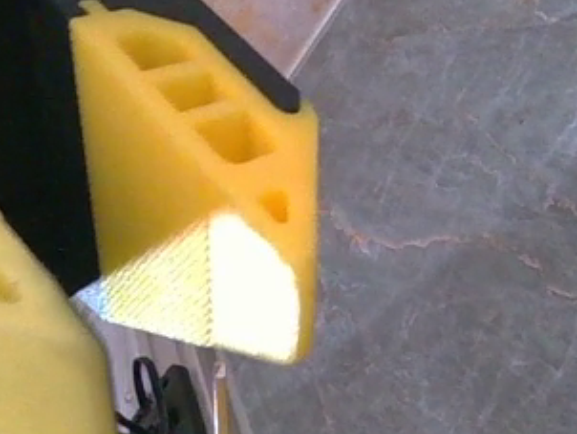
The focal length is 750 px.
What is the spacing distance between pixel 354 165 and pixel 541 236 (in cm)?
15.5

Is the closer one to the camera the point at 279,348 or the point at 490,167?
the point at 279,348

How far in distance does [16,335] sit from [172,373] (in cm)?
44.3

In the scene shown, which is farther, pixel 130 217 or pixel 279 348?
pixel 130 217

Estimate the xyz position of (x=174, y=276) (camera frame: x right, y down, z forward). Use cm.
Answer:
(-1.8, 0.9, 11.5)

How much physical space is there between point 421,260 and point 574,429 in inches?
4.81

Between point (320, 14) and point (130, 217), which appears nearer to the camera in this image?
point (130, 217)

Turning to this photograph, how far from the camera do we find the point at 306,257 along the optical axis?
9.3 cm

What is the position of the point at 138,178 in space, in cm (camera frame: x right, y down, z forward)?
(-2.3, -0.6, 11.5)

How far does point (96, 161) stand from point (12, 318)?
0.06 meters

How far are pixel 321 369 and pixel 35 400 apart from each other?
334 mm

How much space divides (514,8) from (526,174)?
4.04 inches

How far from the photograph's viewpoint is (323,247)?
44.5 centimetres

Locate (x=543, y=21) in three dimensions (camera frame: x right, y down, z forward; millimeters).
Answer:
(121, -92, 374)

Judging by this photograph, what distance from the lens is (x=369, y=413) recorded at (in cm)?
35.6

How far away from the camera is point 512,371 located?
302 mm

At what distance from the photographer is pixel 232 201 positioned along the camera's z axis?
9.7cm

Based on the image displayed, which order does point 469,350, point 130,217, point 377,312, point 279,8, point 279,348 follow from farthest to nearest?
point 279,8
point 377,312
point 469,350
point 130,217
point 279,348

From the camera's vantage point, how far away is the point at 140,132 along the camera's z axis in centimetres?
11.1

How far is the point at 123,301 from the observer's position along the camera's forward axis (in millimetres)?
132

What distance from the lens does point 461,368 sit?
1.061 ft

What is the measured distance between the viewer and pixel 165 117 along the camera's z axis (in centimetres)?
10.7

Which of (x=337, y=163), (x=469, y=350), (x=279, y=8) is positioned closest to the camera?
(x=469, y=350)
